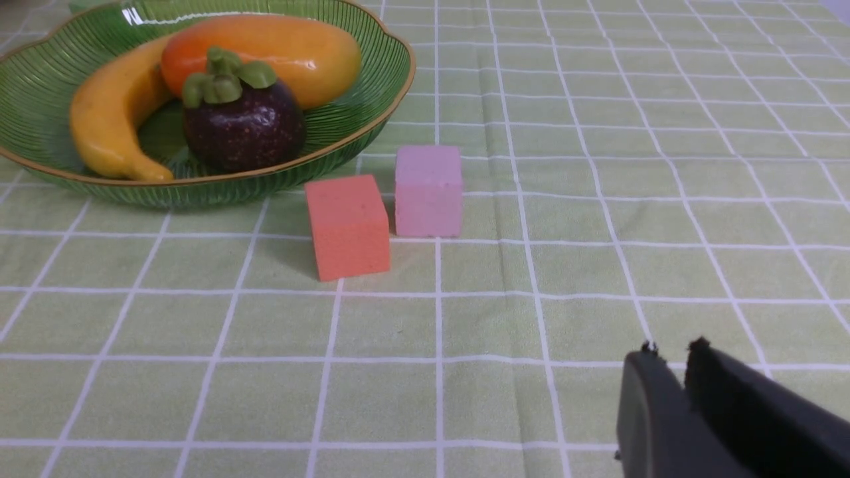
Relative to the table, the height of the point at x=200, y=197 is 21 millimeters.
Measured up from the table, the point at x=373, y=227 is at 30 millimeters.
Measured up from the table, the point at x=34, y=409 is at 0 millimeters.
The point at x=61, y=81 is 19 millimeters above the table.
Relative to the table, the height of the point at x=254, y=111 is 49 millimeters.
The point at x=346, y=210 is 34 millimeters above the table.
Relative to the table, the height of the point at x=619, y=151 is 0 millimeters.
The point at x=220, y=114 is 49 millimeters above the table.
